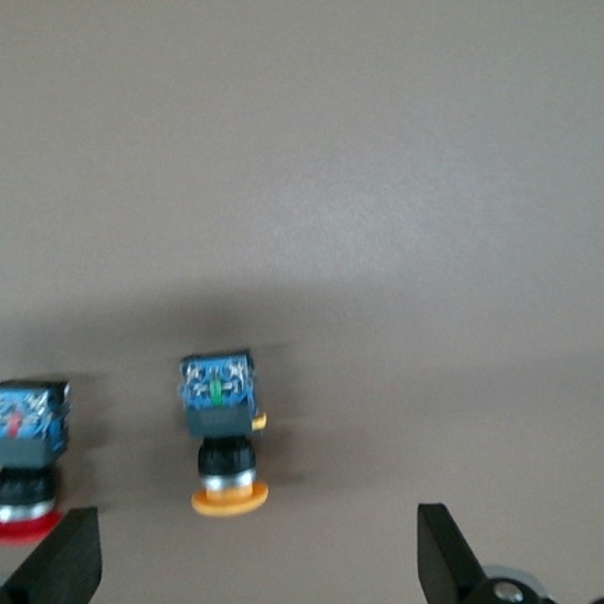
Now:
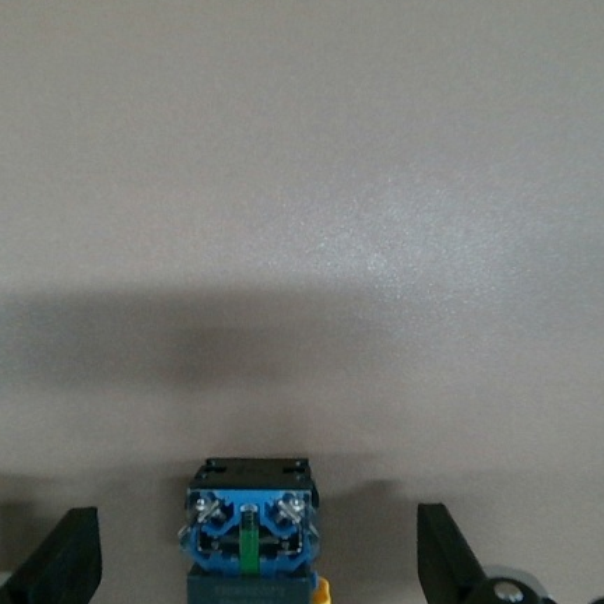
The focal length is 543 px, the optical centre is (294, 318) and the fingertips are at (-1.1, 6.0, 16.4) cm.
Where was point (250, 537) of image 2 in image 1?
[216, 386]
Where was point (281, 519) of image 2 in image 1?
[232, 376]
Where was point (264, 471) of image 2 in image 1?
[224, 354]
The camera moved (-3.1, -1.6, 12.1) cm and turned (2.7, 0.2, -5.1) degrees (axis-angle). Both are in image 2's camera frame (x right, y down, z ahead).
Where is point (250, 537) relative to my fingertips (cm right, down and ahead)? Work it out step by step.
Same point in image 1: (216, 386)
Lens distortion: small
Without the rotation = (216, 386) rotated by (-2.7, -0.2, 5.1) degrees = (207, 405)
Shift in y = 405 - 537 = -132 px
Pixels from centre = 405 - 318 = 87 px
Depth = (focal length * move down - pixels from centre * move ahead) / shift = (543 * (-1.6) - 87 * 12.1) / (-132) = (-868.8 - 1052.7) / (-132) = -1921.5 / (-132) = 14.6 cm
Right of the camera = (x - centre x) * depth / focal length = (250 - 294) * 14.6 / 543 = -1.2 cm
Down from the camera = (y - centre y) * depth / focal length = (537 - 318) * 14.6 / 543 = 5.9 cm
From the fingertips = (right, down, depth) - fingertips = (-1.2, 5.9, 14.6) - (-1.1, 6.0, 16.4) = (-0.1, -0.1, -1.8) cm
Between the fingers? yes
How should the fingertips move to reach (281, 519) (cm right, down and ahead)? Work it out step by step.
Same point in image 1: (232, 376)
Lens distortion: small
Without the rotation = (232, 376) rotated by (-2.7, -0.2, 5.1) degrees = (224, 396)
Shift in y = 396 - 519 = -123 px
Pixels from centre = 396 - 318 = 78 px
Depth = (focal length * move down - pixels from centre * move ahead) / shift = (543 * (-1.6) - 78 * 12.1) / (-123) = (-868.8 - 943.8) / (-123) = -1812.6 / (-123) = 14.7 cm
Right of the camera = (x - centre x) * depth / focal length = (281 - 294) * 14.7 / 543 = -0.4 cm
Down from the camera = (y - centre y) * depth / focal length = (519 - 318) * 14.7 / 543 = 5.4 cm
From the fingertips = (right, down, depth) - fingertips = (-0.4, 5.4, 14.7) - (-1.1, 6.0, 16.4) = (0.7, -0.6, -1.7) cm
Between the fingers? yes
